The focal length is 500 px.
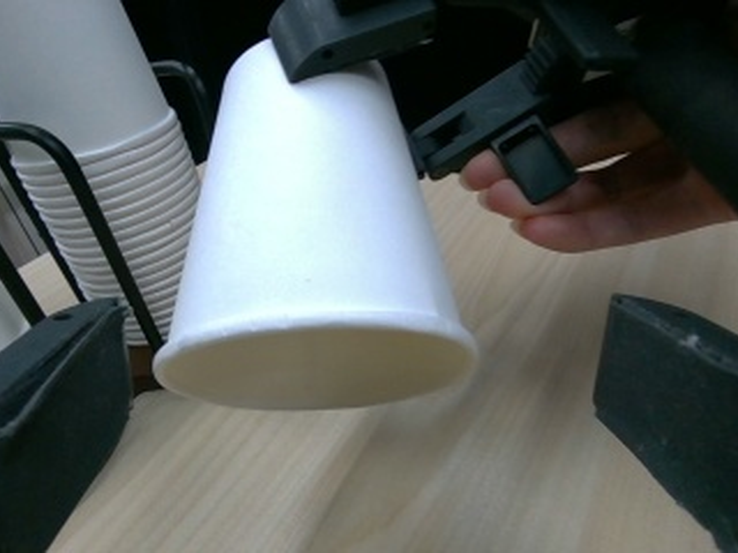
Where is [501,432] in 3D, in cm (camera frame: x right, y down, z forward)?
(4.9, 5.8, 19.1)

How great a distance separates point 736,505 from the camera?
0.228 feet

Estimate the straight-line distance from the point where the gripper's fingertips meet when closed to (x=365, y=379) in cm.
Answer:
2.0

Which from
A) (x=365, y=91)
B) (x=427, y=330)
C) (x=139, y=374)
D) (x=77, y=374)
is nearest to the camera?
(x=77, y=374)

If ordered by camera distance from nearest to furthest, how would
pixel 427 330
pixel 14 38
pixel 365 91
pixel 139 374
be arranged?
pixel 427 330, pixel 365 91, pixel 14 38, pixel 139 374

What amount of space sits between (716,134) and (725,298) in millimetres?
123

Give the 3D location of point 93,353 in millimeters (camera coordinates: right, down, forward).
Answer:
(-42, 12, 73)

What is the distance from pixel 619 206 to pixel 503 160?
43mm

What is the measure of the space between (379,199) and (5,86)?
16.5 cm

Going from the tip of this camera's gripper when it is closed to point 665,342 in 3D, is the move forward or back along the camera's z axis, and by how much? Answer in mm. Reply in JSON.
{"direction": "back", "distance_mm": 35}

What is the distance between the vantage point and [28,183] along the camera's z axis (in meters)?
0.198

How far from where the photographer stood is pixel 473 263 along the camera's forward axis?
28.6 cm

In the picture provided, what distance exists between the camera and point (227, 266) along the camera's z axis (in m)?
0.106

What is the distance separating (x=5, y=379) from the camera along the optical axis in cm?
5.9

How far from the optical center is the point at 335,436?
198 millimetres

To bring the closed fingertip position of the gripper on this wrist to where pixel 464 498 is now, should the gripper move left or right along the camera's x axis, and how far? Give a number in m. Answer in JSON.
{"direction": "right", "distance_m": 0.033}

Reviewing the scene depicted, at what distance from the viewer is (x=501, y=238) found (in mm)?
303

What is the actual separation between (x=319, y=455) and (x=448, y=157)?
123 mm

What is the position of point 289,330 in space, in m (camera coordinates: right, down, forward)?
(-0.015, 0.010, 0.095)

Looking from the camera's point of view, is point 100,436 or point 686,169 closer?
point 100,436

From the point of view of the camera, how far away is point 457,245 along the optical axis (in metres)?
0.304

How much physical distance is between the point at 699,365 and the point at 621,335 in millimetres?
15

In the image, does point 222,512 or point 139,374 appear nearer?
point 222,512

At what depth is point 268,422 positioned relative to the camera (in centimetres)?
20.8

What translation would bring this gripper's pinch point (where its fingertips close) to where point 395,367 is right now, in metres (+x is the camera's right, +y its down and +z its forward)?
(0.007, 0.014, 0.004)

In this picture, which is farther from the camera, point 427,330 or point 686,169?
point 686,169

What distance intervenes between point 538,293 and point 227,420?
16.1 centimetres
